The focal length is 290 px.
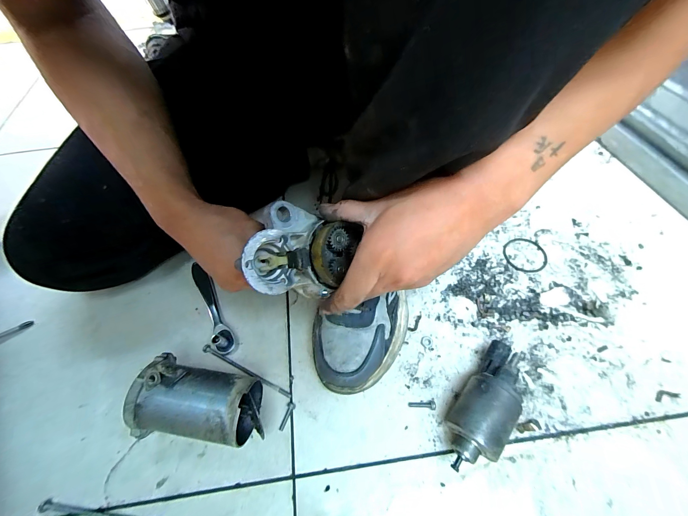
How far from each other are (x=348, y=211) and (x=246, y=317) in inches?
9.33

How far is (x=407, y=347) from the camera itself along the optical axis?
0.360 m

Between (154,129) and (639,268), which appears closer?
(154,129)

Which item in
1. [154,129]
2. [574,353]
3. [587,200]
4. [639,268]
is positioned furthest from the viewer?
[587,200]

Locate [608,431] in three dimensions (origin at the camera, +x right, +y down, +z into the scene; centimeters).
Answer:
(27.9, 18.3, 30.5)

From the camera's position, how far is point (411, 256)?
0.195 meters

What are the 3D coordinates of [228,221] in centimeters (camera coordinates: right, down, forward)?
(-11.3, -3.6, 28.3)

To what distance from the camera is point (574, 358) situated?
1.133ft

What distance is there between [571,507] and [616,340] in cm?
19.4

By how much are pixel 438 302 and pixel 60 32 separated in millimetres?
474

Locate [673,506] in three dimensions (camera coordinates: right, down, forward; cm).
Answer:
(31.0, 23.4, 27.3)

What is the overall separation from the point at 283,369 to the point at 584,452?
331 mm

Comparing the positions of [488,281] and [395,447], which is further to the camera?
[488,281]

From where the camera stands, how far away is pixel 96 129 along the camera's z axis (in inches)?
10.65

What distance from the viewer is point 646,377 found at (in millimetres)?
331

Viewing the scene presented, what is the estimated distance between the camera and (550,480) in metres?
0.287

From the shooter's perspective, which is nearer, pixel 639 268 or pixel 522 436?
pixel 522 436

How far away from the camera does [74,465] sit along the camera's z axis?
30.7cm

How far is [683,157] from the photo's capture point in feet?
1.413

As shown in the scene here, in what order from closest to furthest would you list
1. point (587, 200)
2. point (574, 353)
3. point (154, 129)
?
point (154, 129) → point (574, 353) → point (587, 200)

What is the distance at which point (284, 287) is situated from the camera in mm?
234

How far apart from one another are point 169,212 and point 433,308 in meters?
0.323

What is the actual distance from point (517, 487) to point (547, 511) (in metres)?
0.028
